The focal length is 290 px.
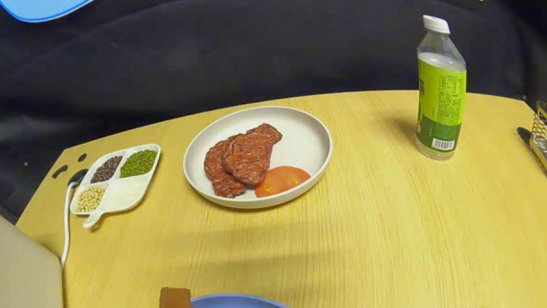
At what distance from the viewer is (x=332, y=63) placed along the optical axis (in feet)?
1.82

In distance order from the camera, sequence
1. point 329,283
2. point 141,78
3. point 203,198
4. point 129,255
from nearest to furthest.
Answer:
point 329,283
point 129,255
point 203,198
point 141,78

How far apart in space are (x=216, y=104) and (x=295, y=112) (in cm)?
22.2

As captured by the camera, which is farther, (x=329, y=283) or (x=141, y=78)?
(x=141, y=78)

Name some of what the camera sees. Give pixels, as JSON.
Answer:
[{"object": "green-labelled bottle", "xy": [441, 93]}]

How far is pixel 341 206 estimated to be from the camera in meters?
0.33

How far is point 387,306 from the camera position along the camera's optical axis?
221mm

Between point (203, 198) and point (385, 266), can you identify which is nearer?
point (385, 266)

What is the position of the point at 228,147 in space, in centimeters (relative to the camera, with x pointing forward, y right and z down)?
(40.9, -6.2, -1.0)

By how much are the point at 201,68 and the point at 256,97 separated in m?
0.13

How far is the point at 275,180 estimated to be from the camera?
1.209 ft

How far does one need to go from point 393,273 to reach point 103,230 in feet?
1.25

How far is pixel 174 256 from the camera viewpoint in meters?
0.30

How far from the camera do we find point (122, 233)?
34.2 centimetres

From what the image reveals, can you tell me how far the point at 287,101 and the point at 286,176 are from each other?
0.793ft

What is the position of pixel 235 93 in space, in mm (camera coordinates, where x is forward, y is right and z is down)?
(600, -70, -144)

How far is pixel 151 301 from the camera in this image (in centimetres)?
25.0

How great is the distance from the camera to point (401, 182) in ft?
1.14
